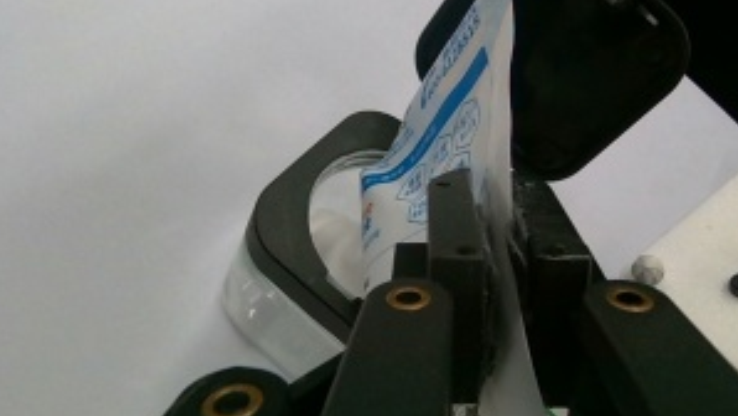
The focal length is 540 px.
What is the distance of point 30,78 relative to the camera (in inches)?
9.65

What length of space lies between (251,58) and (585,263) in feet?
0.813

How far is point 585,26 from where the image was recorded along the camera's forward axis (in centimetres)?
15.8

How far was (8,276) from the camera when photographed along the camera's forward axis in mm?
208

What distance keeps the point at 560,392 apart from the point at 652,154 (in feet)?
1.181

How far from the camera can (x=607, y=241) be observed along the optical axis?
0.325 metres

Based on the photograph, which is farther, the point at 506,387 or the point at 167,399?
the point at 167,399

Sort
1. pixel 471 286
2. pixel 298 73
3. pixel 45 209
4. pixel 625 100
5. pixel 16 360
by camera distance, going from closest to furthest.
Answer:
pixel 471 286 < pixel 625 100 < pixel 16 360 < pixel 45 209 < pixel 298 73

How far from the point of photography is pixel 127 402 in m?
0.201

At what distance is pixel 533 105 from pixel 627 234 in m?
0.201

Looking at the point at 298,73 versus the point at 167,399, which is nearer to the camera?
the point at 167,399

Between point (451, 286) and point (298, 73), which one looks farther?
point (298, 73)

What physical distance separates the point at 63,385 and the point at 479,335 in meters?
0.172

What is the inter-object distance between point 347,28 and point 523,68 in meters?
0.176

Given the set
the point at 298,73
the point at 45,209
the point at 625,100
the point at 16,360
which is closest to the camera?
the point at 625,100

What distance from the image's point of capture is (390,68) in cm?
32.4

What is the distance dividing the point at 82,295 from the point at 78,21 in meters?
0.134

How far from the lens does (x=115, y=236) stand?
8.91 inches

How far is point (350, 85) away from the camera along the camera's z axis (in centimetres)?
30.7

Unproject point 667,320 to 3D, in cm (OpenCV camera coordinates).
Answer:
(3.9, 1.5, 6.6)

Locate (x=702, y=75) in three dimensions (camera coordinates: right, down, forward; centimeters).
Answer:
(36.3, -14.5, 54.7)

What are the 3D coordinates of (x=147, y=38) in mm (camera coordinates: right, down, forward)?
(-107, -83, 275)

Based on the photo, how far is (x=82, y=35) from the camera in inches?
10.36
